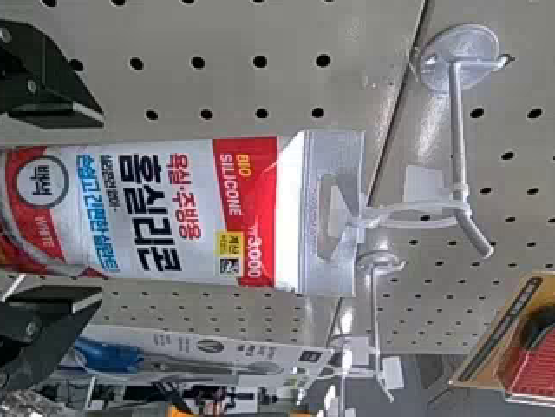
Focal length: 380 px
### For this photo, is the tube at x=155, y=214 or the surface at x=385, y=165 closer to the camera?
The tube at x=155, y=214.

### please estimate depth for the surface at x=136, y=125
20.2 cm.

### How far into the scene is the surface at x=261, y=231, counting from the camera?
11.2 cm.

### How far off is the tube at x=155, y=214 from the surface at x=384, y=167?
15.5 cm.

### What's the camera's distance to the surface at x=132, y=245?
11.2 cm.

